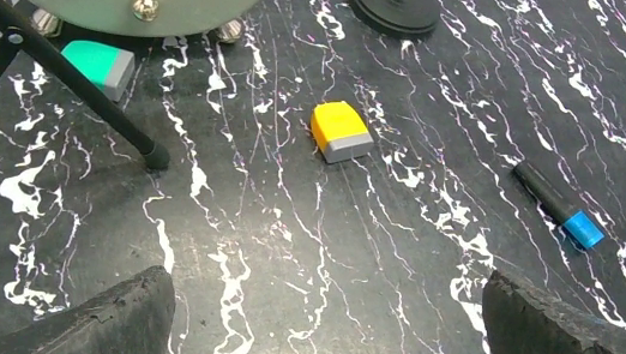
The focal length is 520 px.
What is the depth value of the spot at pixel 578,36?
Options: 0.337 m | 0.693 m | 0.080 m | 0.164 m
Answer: 0.693 m
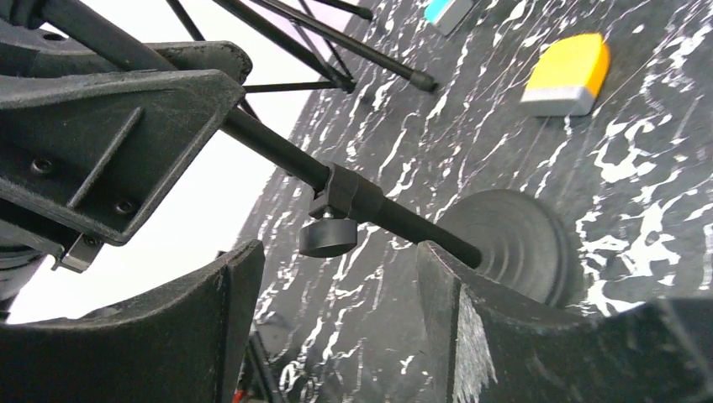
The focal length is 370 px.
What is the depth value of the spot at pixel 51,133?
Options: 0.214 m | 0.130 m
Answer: 0.130 m
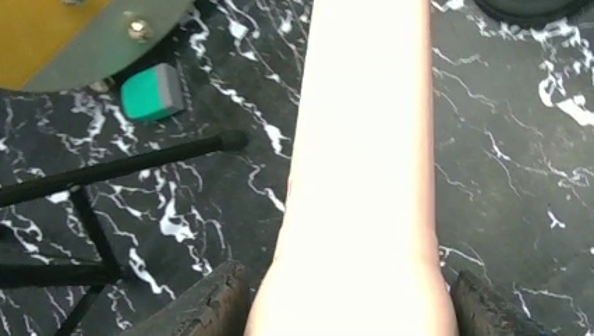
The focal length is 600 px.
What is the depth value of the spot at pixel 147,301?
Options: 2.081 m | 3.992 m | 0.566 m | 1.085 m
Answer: 0.566 m
